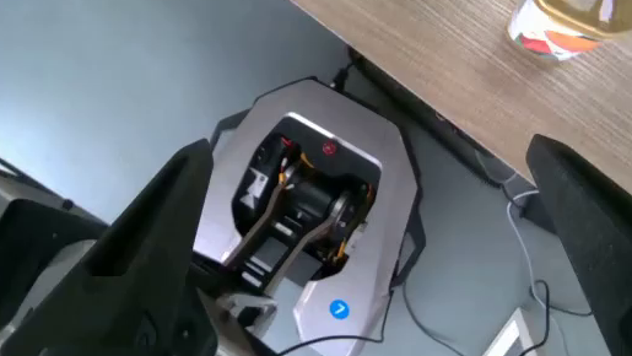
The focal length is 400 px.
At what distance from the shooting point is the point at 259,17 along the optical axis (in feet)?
3.82

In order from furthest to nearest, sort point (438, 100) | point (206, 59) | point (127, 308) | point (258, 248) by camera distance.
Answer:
point (206, 59) > point (258, 248) > point (438, 100) > point (127, 308)

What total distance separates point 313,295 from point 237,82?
2.153 ft

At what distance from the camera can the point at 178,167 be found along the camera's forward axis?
0.11 metres

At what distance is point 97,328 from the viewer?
0.223 ft

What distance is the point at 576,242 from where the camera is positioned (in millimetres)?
95

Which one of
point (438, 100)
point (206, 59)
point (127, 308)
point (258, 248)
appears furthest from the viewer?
point (206, 59)

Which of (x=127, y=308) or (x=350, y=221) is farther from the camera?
(x=350, y=221)

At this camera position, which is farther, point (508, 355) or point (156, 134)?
point (156, 134)

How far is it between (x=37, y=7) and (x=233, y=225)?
3.641ft

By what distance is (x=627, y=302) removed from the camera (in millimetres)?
77

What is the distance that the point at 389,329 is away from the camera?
1178 mm

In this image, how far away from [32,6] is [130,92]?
0.49 m

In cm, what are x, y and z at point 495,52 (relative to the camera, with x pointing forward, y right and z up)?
(33.6, 15.5, 10.8)

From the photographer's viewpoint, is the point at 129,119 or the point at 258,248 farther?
the point at 129,119

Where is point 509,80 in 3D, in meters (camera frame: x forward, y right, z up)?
(0.335, 0.167, 0.084)

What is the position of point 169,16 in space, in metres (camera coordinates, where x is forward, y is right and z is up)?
(1.268, -0.454, 0.505)

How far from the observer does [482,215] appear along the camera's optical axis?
107.0 cm

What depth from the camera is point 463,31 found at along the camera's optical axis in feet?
1.12

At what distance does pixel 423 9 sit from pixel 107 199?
136.1 cm

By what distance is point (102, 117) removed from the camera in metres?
1.39

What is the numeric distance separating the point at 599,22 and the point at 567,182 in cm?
15.8

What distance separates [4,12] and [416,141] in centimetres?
150.9
